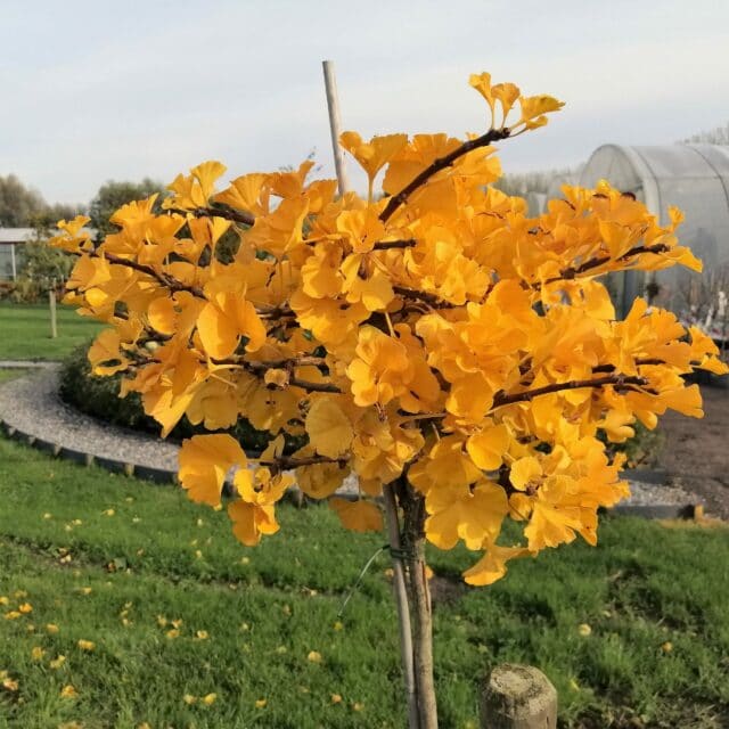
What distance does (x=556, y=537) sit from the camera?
1.00 metres

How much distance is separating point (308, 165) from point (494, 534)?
0.56 meters

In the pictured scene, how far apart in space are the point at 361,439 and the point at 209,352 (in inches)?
8.9

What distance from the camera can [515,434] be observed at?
3.93ft

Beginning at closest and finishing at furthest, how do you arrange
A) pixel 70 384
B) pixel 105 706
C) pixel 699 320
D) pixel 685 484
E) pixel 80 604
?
1. pixel 105 706
2. pixel 80 604
3. pixel 685 484
4. pixel 70 384
5. pixel 699 320

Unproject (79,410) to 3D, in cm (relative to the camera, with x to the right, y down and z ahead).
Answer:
(-290, 47, 795)

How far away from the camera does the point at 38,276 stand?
28375mm

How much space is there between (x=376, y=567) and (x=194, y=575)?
938mm

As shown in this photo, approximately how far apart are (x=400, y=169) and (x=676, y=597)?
3.28 meters

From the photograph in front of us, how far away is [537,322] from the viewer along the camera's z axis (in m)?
1.00

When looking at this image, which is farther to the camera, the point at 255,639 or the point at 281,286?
the point at 255,639

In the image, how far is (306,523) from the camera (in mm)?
4793

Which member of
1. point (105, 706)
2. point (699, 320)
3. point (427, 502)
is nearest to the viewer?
point (427, 502)

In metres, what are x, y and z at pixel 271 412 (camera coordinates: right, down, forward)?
(-0.15, 0.08, 1.25)

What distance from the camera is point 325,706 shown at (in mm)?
2775

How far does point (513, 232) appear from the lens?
1105 mm

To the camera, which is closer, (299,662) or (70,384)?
(299,662)

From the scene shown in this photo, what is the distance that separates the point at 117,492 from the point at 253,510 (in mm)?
4567

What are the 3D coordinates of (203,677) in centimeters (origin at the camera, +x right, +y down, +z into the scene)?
(-62, 120, 301)

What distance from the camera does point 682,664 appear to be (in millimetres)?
3088

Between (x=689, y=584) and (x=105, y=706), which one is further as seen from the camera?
(x=689, y=584)

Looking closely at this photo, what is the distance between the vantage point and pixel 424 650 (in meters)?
1.46

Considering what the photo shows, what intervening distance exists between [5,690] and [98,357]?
2437 millimetres
